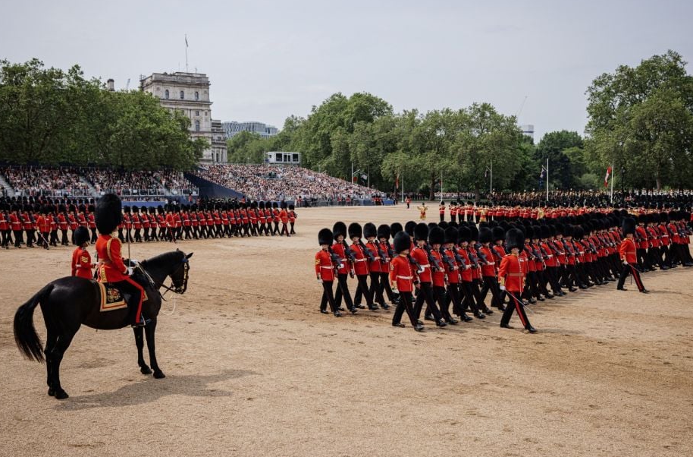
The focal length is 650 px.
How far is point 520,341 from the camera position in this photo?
34.3ft

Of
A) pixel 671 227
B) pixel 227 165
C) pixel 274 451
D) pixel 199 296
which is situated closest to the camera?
pixel 274 451

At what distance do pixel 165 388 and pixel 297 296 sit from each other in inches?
275

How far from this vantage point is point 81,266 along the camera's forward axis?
11.9 m

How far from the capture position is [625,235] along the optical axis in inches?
630

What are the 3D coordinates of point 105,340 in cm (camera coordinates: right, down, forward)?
(-388, 180, 1043)

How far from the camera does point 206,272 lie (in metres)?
18.8

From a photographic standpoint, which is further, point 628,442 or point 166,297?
point 166,297

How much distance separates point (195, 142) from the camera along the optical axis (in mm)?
73425

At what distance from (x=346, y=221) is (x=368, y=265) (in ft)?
96.7

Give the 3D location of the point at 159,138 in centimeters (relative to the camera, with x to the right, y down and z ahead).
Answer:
(-1701, -818, 5898)

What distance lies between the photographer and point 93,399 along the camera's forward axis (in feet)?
24.5

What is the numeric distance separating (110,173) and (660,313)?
173 ft

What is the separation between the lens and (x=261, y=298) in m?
14.4

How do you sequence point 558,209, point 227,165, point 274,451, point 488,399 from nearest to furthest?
point 274,451, point 488,399, point 558,209, point 227,165

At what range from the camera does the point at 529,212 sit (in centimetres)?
3562

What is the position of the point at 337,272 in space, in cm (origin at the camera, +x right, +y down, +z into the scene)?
(-19, 89, 1291)

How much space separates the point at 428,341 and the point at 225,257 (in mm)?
13317

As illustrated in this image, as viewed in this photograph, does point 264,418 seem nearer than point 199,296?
Yes

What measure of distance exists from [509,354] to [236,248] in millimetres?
17508

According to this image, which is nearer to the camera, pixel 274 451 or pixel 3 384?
pixel 274 451

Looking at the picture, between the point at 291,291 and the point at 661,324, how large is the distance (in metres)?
7.93

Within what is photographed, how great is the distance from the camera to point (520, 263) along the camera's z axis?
12143 millimetres
